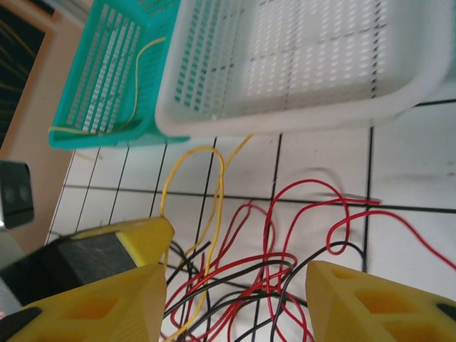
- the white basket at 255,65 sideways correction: 3.5 cm right
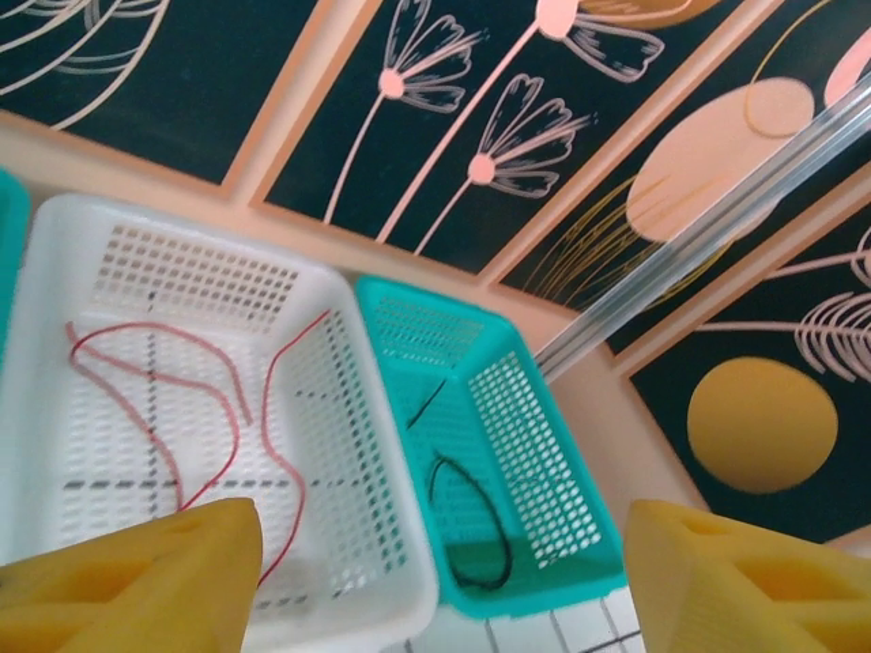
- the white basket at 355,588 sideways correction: 6.2 cm left
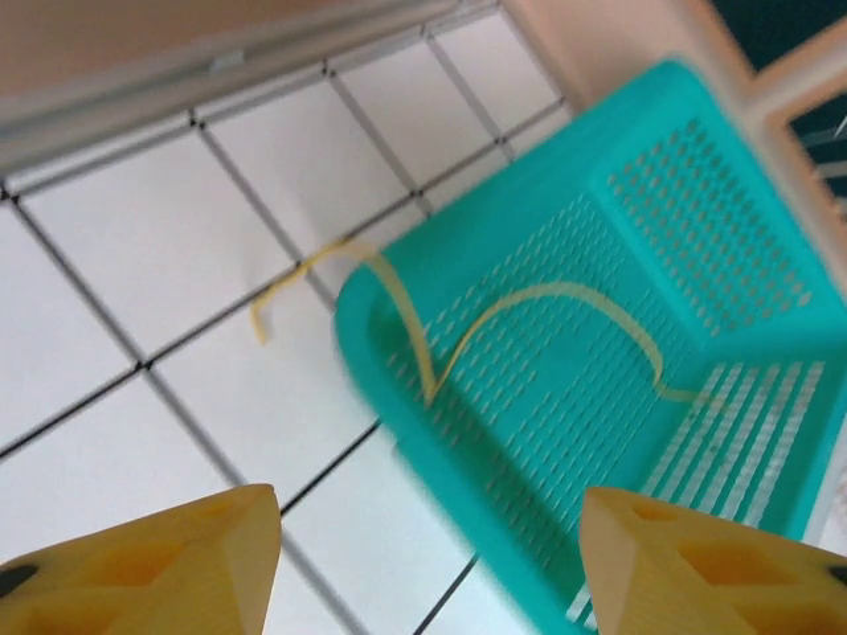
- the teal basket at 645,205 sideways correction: 18.1 cm right
